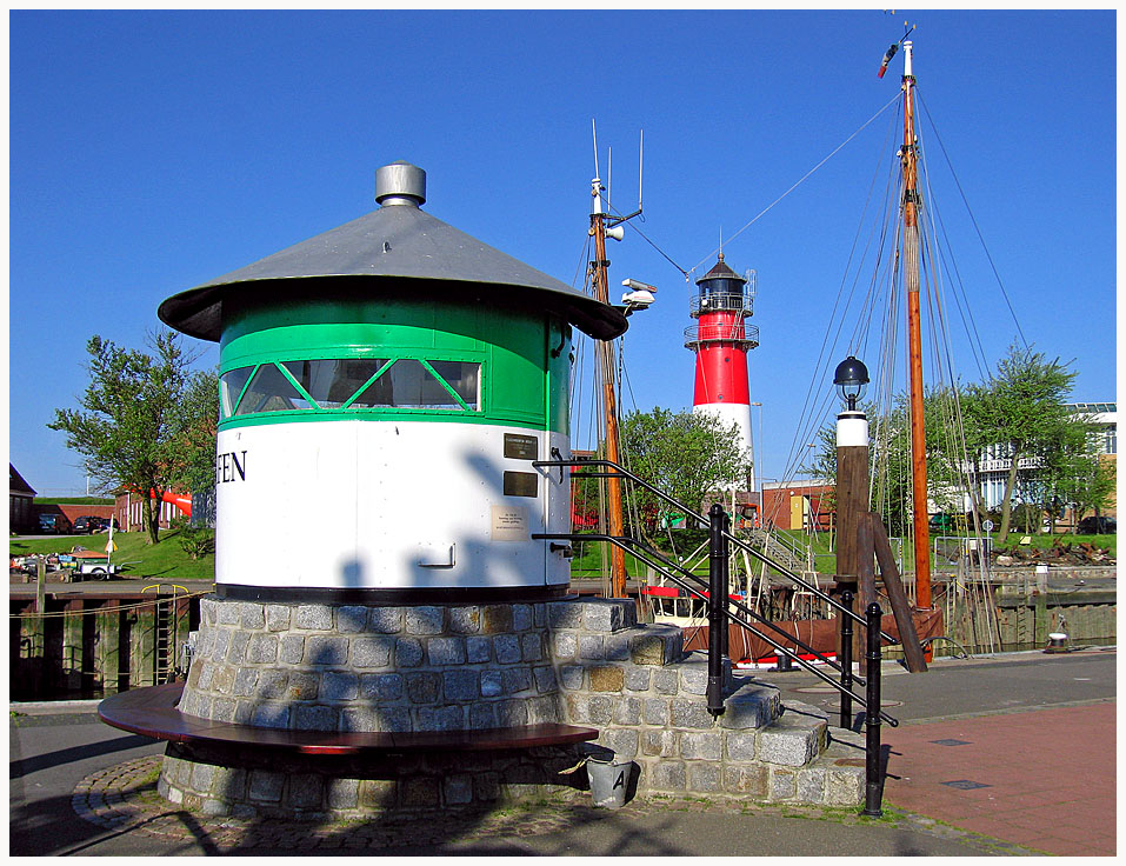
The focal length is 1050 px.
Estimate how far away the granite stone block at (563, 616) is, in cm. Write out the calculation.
Edges: (548, 614), (581, 614)
Actual size ≈ 26.3 cm
Size in the image = 581 - 548 = 33 px
Depth = focal length * actual size / size in the image = 1050 * 26.3 / 33 = 836.8 cm
